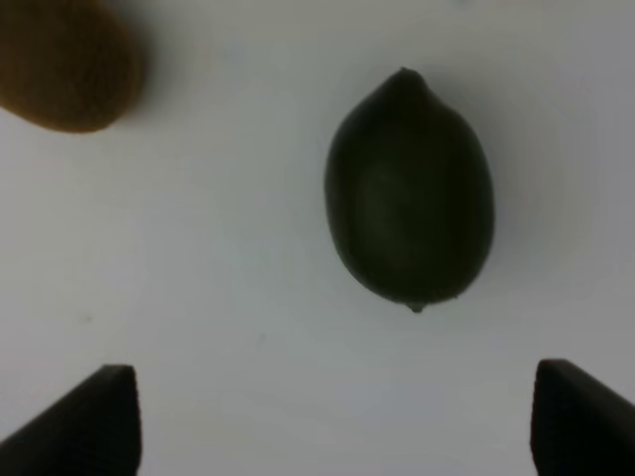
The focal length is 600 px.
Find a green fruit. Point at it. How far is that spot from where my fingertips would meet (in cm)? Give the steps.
Where the fingertips would meet: at (332, 389), depth ≈ 12.0 cm
Green fruit: at (409, 189), depth ≈ 19.8 cm
Ahead = object depth − fingertip depth = 19.8 − 12.0 = 7.8 cm
Right of the fingertips ≈ 2.7 cm
Down from the fingertips ≈ -4.6 cm
Total distance = √(ahead² + right² + down²) = √(7.8² + 2.7² + (-4.6)²) = 9.4 cm
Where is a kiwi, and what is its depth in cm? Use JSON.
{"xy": [64, 64], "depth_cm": 21.7}
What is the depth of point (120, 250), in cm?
27.2
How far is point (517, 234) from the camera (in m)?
0.25
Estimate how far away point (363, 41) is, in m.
0.25
